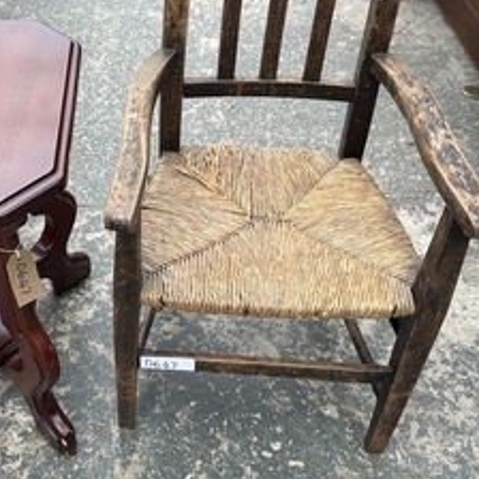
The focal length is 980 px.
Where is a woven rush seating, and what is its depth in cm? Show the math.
Location: (272, 236)
Edge pixels: (144, 217), (418, 259)
Size in the image = sqrt((418 - 144)^2 + (259 - 217)^2) = 277 px
True size ≈ 34.7 cm
Depth = focal length * true size / size in the image = 980 * 34.7 / 277 = 122.8 cm
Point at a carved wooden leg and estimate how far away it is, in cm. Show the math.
Location: (420, 330)
Edge pixels: (375, 452), (456, 223)
Size in the image = sqrt((456 - 375)^2 + (452 - 223)^2) = 243 px
True size ≈ 28.1 cm
Depth = focal length * true size / size in the image = 980 * 28.1 / 243 = 113.3 cm
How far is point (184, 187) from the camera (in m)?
1.314
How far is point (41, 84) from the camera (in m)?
1.196
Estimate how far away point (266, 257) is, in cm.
120.0
